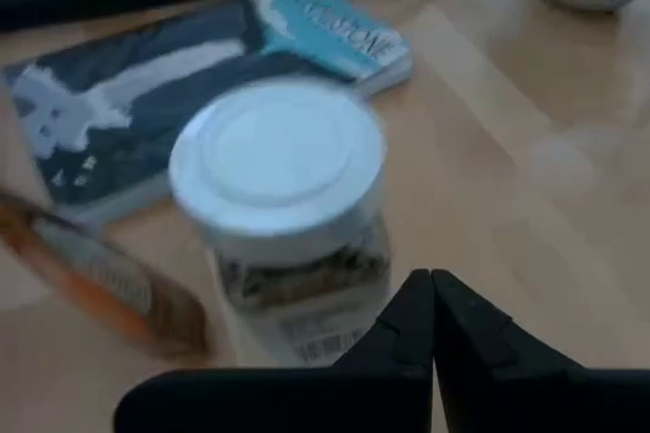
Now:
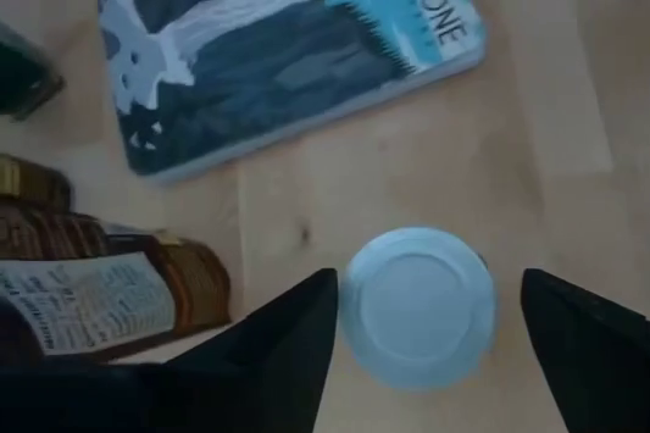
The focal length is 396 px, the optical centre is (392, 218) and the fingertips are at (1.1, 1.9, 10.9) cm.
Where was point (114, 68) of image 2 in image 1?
[29, 124]
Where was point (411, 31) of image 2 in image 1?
[347, 54]
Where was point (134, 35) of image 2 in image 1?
[55, 98]
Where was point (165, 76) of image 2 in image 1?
[95, 123]
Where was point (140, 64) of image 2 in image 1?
[63, 117]
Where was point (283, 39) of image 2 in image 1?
[225, 80]
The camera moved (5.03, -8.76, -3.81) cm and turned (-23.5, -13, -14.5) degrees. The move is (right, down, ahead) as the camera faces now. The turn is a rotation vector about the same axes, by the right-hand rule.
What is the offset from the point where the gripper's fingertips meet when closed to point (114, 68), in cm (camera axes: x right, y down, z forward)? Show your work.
Same point in image 1: (29, 124)
Lens distortion: small
With the camera's turn undone = (29, 124) rotated by (23.5, 13, 14.5) degrees = (161, -132)
Disparity in y = -132 - 68 = -200 px
Pixels from centre = -132 - 218 = -350 px
Depth = (focal length · move down - pixels from centre · move ahead) / disparity = (396 · (-8.76) - (-350) · (-3.81)) / (-200) = (-3468.96 - 1333.5) / (-200) = -4802.46 / (-200) = 24.0 cm
Right of the camera ≈ -17.1 cm
Down from the camera ≈ -9.2 cm
From the fingertips = (right, down, depth) - fingertips = (-17.1, -9.2, 24.0) - (1.1, 1.9, 10.9) = (-18.2, -11.1, 13.1) cm
Between the fingers? no
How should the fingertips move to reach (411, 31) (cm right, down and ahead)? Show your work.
Same point in image 1: (347, 54)
Lens distortion: small
With the camera's turn undone = (347, 54) rotated by (23.5, 13, 14.5) degrees = (521, -191)
Disparity in y = -191 - 31 = -222 px
Pixels from centre = -191 - 218 = -409 px
Depth = (focal length · move down - pixels from centre · move ahead) / disparity = (396 · (-8.76) - (-409) · (-3.81)) / (-222) = (-3468.96 - 1558.29) / (-222) = -5027.25 / (-222) = 22.6 cm
Right of the camera = (x - centre x) · depth / focal length = (411 - 392) · 22.6 / 396 = 1.1 cm
Down from the camera = (y - centre y) · depth / focal length = (31 - 218) · 22.6 / 396 = -10.7 cm
From the fingertips = (right, down, depth) - fingertips = (1.1, -10.7, 22.6) - (1.1, 1.9, 10.9) = (0.0, -12.6, 11.7) cm
Between the fingers? no
